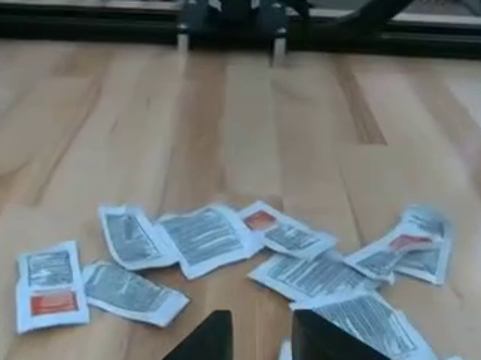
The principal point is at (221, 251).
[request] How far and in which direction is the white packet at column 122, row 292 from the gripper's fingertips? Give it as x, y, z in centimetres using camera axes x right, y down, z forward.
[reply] (-6.0, 0.2, 13.6)
